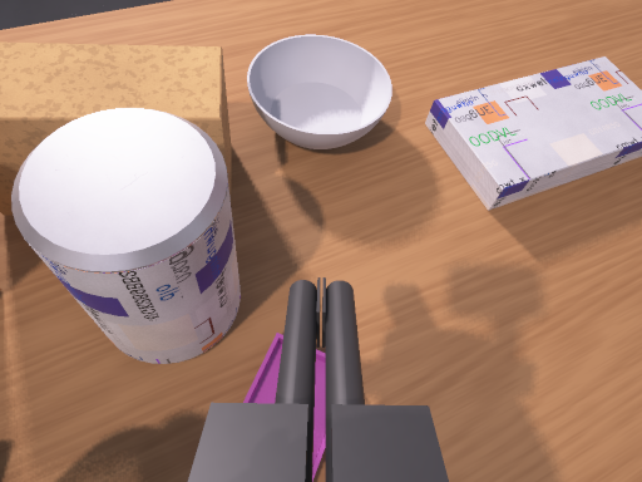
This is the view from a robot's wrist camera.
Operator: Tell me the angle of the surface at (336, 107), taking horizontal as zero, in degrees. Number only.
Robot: 0
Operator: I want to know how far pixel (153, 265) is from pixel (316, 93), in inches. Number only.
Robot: 9.2
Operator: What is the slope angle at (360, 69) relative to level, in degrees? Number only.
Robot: 66
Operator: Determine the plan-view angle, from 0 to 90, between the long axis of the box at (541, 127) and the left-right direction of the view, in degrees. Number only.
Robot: 24
